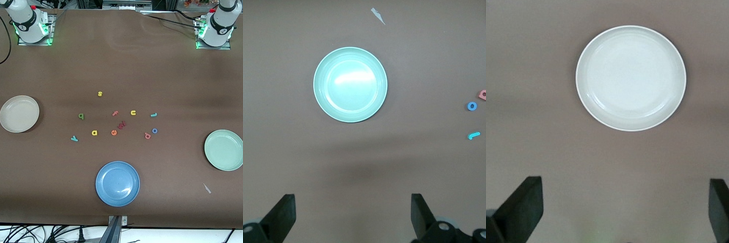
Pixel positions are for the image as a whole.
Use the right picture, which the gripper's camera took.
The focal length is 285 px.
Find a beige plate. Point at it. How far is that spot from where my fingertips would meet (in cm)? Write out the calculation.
Where the fingertips would meet: at (628, 184), depth ≈ 16.4 cm
Beige plate: at (631, 77), depth ≈ 52.9 cm
Forward = object depth - fingertip depth = 52.9 - 16.4 = 36.5 cm
Right of the fingertips ≈ -1.8 cm
Down from the fingertips ≈ -6.5 cm
Straight-line distance = sqrt(forward^2 + right^2 + down^2) = sqrt(36.5^2 + (-1.8)^2 + (-6.5)^2) = 37.1 cm
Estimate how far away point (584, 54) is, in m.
0.498
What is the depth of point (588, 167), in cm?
58.9
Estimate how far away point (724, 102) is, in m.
0.548
